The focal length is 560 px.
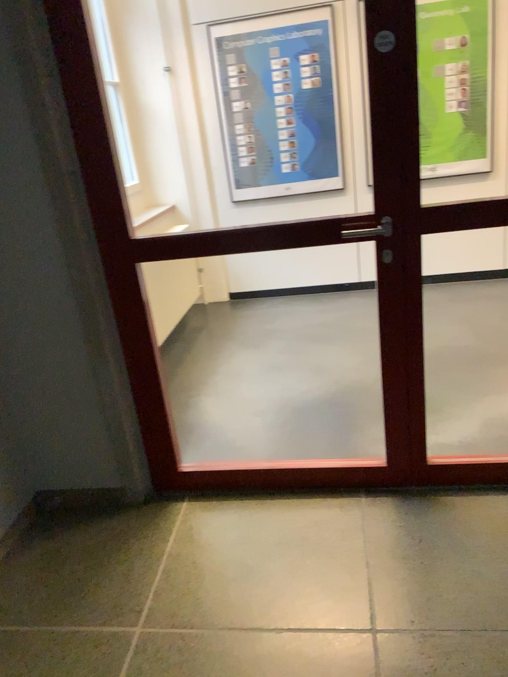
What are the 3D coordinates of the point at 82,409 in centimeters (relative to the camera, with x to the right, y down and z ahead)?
(-68, 32, 226)

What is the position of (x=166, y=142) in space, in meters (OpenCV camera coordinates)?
(-0.69, -1.50, 4.50)

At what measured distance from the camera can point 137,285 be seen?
212 centimetres

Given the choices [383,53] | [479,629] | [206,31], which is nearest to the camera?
[479,629]

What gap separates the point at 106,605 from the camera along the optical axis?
73.2 inches

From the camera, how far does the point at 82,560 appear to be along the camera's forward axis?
2.08 metres

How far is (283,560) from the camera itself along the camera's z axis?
1.95 m

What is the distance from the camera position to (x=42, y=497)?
2412 millimetres

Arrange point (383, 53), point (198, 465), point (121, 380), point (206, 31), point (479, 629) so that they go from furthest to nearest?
point (206, 31) > point (198, 465) > point (121, 380) > point (383, 53) > point (479, 629)

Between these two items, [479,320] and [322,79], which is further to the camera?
[322,79]

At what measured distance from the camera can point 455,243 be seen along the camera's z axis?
4578mm

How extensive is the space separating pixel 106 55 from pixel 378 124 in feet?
10.5

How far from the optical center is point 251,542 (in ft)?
6.76

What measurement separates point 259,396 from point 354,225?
4.89 ft

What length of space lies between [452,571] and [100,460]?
1.40m

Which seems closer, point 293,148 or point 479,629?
point 479,629

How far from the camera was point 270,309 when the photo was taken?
4.53 meters

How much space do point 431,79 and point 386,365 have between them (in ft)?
9.60

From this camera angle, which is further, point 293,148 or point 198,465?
point 293,148

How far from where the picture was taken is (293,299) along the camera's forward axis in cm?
468

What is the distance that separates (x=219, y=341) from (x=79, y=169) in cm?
219

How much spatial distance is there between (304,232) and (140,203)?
307 cm

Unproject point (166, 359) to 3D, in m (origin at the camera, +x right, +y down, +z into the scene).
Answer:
(-0.57, 0.19, 3.76)
